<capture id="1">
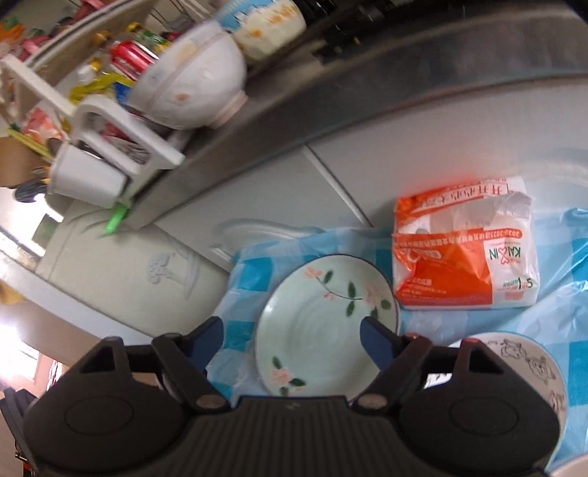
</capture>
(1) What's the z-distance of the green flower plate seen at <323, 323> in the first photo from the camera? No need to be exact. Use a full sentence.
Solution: Seen from the camera, the green flower plate seen at <323, 323> in the first photo lies at a depth of 28cm.
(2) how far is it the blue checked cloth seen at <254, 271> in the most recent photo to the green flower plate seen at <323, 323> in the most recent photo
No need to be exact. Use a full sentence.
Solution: Measured in 3D, the distance from the blue checked cloth seen at <254, 271> in the most recent photo to the green flower plate seen at <323, 323> in the most recent photo is 15cm.
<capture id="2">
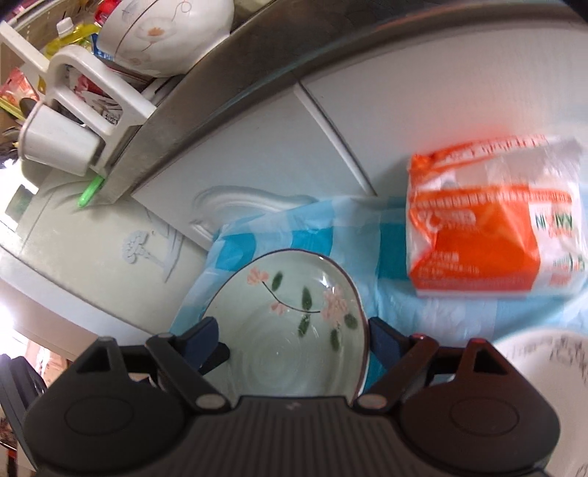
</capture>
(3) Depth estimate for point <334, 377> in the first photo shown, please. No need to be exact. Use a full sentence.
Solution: In camera coordinates, point <334, 377> in the first photo shown has a depth of 24cm.
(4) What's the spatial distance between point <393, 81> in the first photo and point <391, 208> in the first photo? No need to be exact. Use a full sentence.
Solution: Measured in 3D, the distance from point <393, 81> in the first photo to point <391, 208> in the first photo is 14cm.
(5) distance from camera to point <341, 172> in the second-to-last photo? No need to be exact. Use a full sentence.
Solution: The z-distance from the camera to point <341, 172> in the second-to-last photo is 23cm.
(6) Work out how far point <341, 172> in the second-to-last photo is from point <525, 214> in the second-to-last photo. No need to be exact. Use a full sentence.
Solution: The segment joining point <341, 172> in the second-to-last photo and point <525, 214> in the second-to-last photo has a length of 16cm.
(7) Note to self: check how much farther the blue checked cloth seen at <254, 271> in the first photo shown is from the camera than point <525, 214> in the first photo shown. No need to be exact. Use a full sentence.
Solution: The depth of the blue checked cloth seen at <254, 271> in the first photo shown exceeds that of point <525, 214> in the first photo shown by 26cm.
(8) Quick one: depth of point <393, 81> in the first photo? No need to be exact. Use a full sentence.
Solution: Measured from the camera, point <393, 81> in the first photo is 12cm away.
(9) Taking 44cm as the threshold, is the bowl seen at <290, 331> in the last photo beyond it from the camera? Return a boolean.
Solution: False
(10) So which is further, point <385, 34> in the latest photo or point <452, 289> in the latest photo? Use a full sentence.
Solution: Between point <385, 34> in the latest photo and point <452, 289> in the latest photo, the one lying at greater depth is point <452, 289> in the latest photo.
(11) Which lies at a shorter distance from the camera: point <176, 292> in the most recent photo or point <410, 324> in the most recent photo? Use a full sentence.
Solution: Of point <176, 292> in the most recent photo and point <410, 324> in the most recent photo, the shallower in depth is point <410, 324> in the most recent photo.
